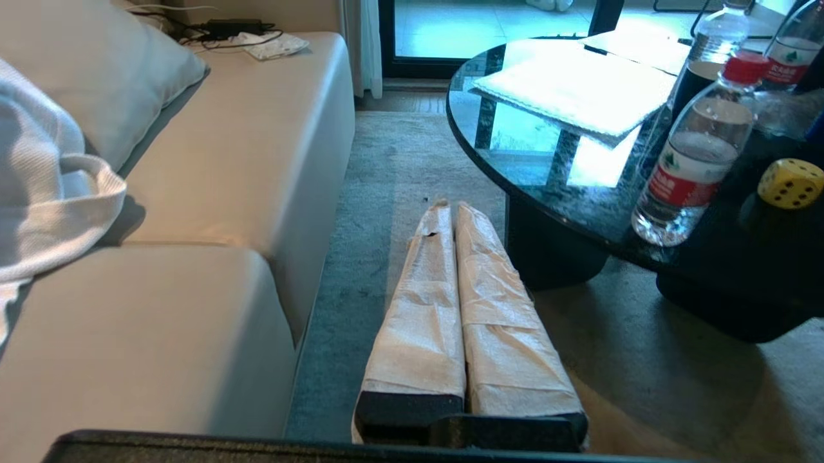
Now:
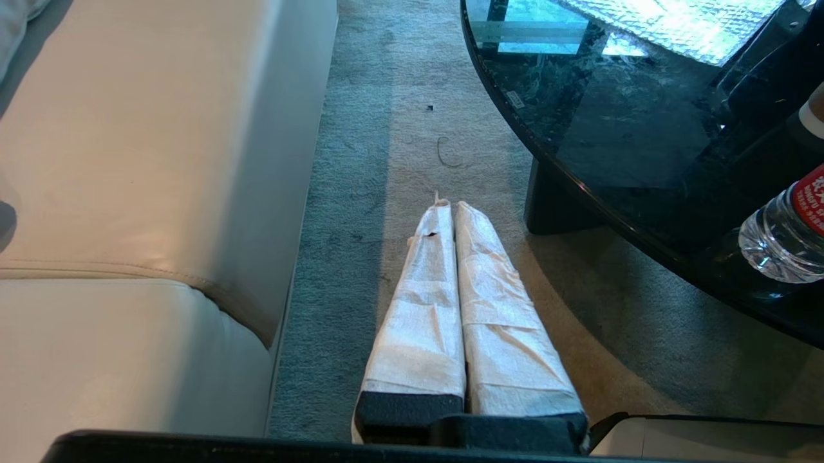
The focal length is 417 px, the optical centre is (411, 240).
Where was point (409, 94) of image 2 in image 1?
[408, 189]
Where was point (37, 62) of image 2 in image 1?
[163, 129]
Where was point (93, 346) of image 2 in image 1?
[194, 280]
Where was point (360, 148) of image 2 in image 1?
[368, 227]
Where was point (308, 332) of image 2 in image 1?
[318, 367]
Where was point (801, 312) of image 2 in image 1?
[677, 261]
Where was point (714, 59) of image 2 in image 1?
[617, 134]
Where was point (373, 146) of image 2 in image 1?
[378, 226]
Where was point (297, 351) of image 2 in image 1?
[308, 383]
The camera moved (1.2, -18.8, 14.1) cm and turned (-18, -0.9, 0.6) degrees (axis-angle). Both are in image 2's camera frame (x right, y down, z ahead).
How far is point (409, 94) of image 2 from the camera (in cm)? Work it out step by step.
Match in image 1: (408, 189)
Lens distortion: small
Without the rotation = (408, 189) rotated by (18, 0.9, -0.6) degrees = (413, 46)
Shift in y = 46 - 94 = -48 px
Pixels from centre = 46 - 240 = -194 px
Depth = (focal length * move down - pixels from centre * move ahead) / shift = (417 * (-18.8) - (-194) * 14.1) / (-48) = (-7839.6 - (-2735.4)) / (-48) = -5104.2 / (-48) = 106.3 cm
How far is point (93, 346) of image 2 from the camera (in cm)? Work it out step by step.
Match in image 1: (194, 280)
Lens distortion: small
Without the rotation = (194, 280) rotated by (18, 0.9, -0.6) degrees = (198, 150)
Shift in y = 150 - 346 = -196 px
Pixels from centre = 150 - 240 = -90 px
Depth = (focal length * move down - pixels from centre * move ahead) / shift = (417 * (-18.8) - (-90) * 14.1) / (-196) = (-7839.6 - (-1269)) / (-196) = -6570.6 / (-196) = 33.5 cm
